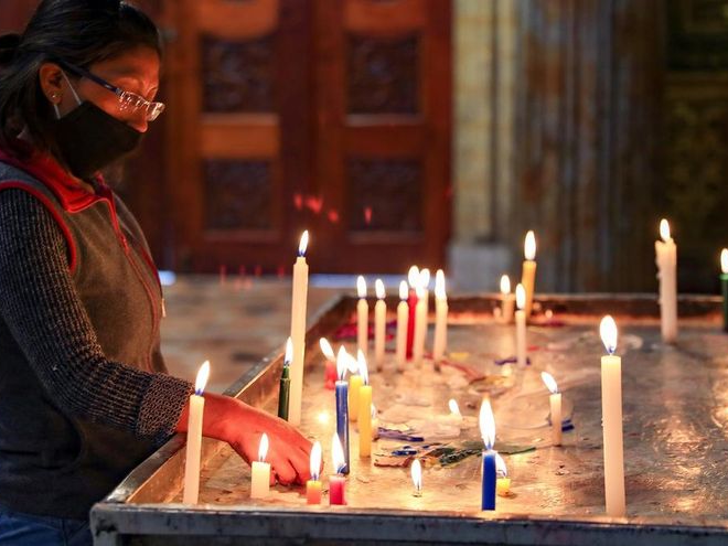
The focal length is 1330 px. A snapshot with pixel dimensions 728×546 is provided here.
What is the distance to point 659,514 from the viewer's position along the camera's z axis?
153 centimetres

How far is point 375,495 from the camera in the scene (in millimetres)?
1617

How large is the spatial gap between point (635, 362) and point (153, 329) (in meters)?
0.90

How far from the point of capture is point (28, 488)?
198 cm

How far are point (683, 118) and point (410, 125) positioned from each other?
1759 millimetres

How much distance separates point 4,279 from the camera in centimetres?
178

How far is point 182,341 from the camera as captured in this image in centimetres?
643

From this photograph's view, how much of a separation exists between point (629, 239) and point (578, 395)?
131 inches

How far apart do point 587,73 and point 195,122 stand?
10.9ft

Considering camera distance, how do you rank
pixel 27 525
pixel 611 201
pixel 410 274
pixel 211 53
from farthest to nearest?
pixel 211 53
pixel 611 201
pixel 410 274
pixel 27 525

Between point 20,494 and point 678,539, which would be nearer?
point 678,539

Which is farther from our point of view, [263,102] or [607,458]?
[263,102]

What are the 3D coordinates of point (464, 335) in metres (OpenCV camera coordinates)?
(0.21, 0.13, 2.84)

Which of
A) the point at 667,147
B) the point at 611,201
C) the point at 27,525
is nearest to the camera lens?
the point at 27,525

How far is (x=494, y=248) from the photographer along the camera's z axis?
298 inches

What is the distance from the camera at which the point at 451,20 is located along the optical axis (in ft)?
25.4

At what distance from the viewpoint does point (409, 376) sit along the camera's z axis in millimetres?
2404

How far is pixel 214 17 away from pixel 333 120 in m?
0.95

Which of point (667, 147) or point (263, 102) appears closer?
point (667, 147)

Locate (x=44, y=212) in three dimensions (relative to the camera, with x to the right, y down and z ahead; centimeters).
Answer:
(-45, -9, 186)

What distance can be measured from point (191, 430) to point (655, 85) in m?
4.27

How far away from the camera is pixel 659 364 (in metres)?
2.46

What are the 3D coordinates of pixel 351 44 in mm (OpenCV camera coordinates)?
(-76, -1356, 7907)
